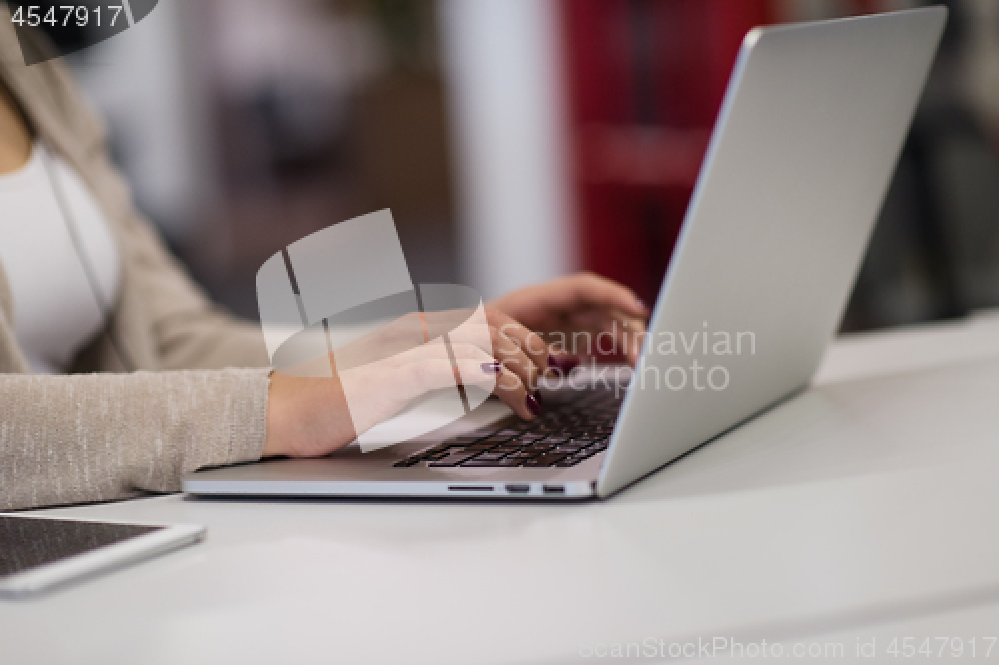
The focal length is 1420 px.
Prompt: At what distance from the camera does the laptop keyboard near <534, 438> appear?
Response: 79.9 centimetres.

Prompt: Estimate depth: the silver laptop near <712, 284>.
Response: 69.8 centimetres.

